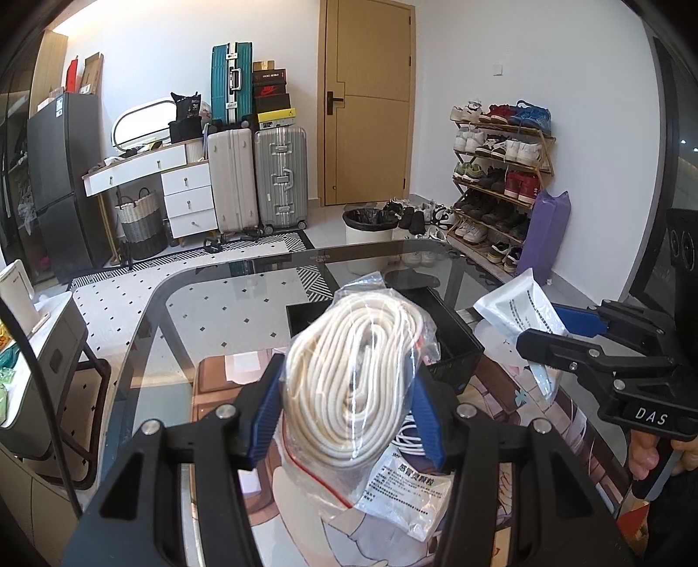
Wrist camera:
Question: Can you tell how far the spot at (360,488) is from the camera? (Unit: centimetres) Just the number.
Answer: 9.3

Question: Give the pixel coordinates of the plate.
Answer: can't see any plate

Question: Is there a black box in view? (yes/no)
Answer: yes

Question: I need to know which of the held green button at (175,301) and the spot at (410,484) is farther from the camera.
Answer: not in this picture

